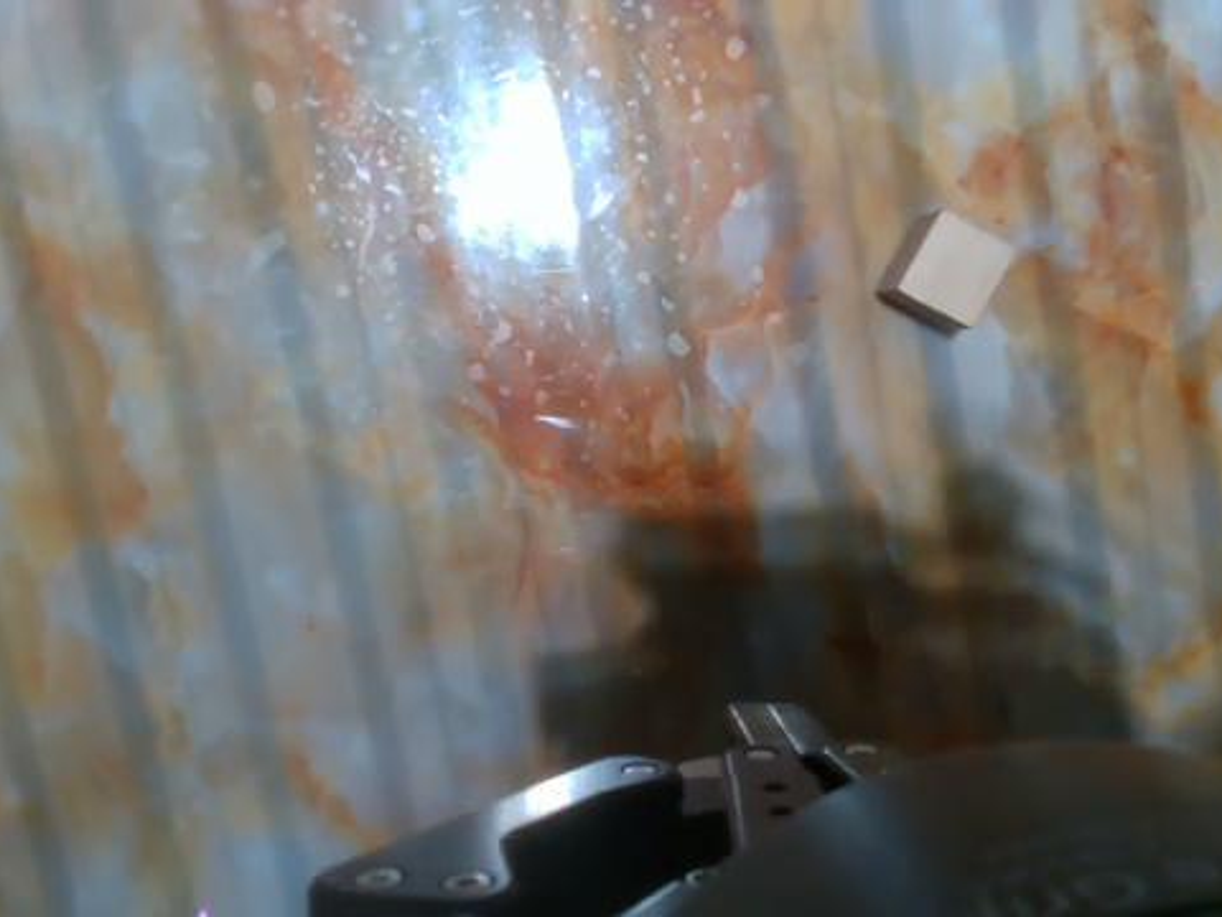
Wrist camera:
**Question:** How wide is the small block where the fingers would close on it? Round it. Write numbers in words.
**Answer:** Four centimetres

**Question:** Depth reading at the small block? Round it. Write numbers in words.
**Answer:** Thirty-nine centimetres

